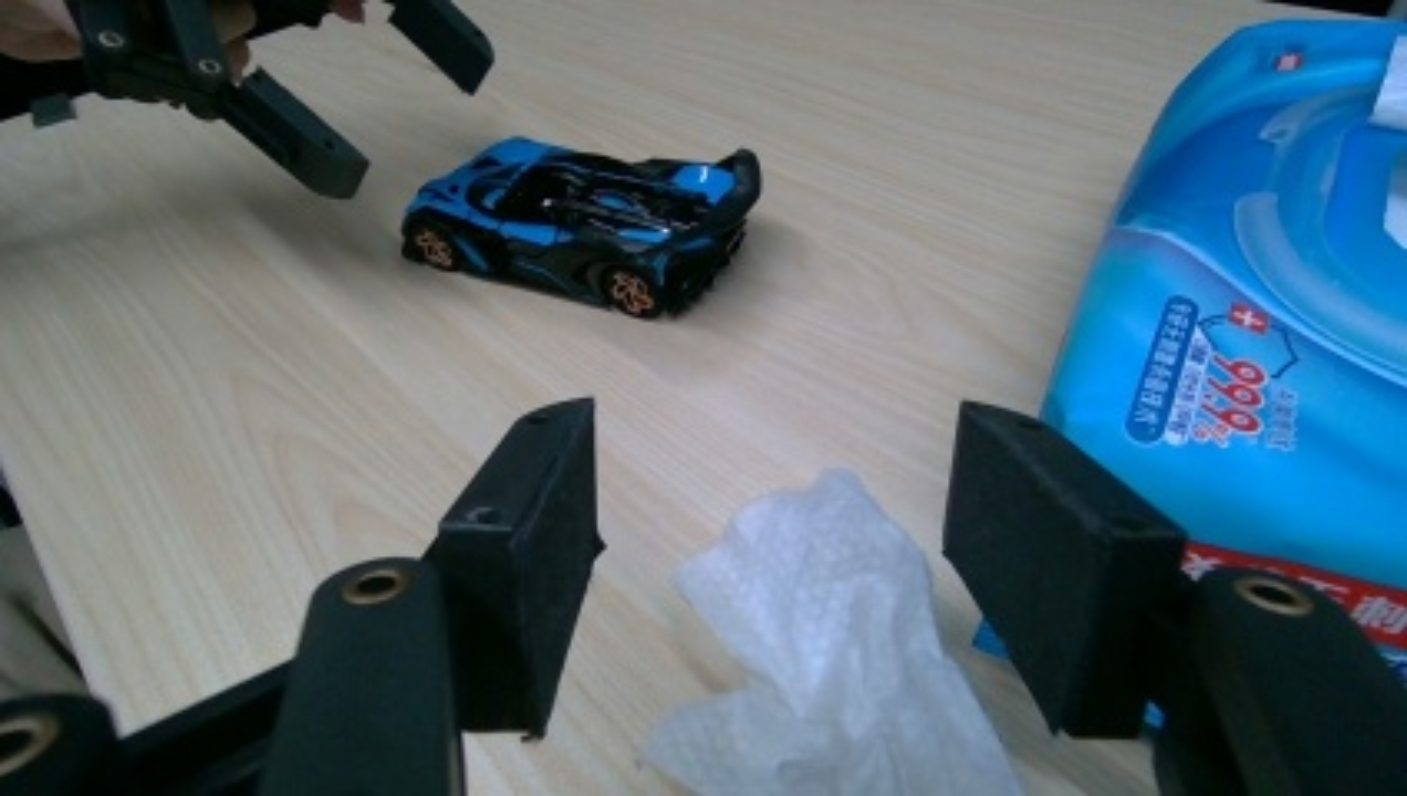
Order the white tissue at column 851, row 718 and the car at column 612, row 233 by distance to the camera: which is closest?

The white tissue is closer to the camera.

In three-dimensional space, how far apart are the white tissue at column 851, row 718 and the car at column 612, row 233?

It's about 6.8 inches.

